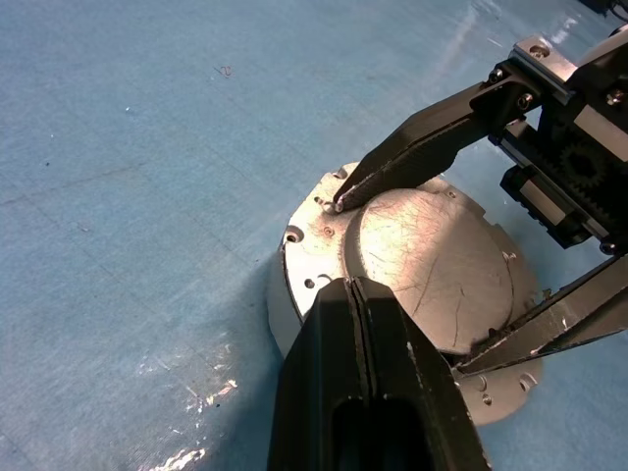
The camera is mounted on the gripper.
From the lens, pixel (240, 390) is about 11.6cm away.
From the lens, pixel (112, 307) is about 11.6cm away.
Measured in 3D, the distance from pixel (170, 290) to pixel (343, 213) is 6.2cm.
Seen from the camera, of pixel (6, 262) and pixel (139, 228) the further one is pixel (139, 228).
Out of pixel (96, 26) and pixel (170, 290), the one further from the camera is pixel (96, 26).
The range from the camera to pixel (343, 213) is 12.5cm.
